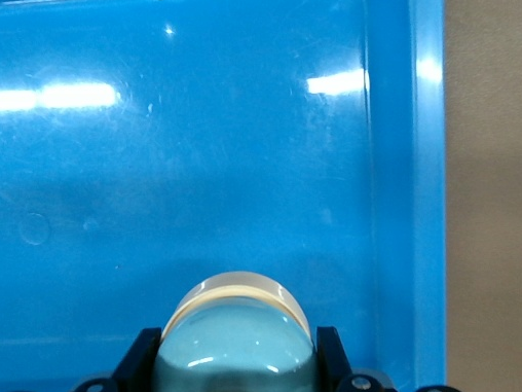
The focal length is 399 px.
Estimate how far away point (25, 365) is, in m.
0.213
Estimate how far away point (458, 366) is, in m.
0.211
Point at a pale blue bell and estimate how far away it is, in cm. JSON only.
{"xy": [237, 357], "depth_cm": 12.1}
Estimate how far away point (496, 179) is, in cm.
19.6
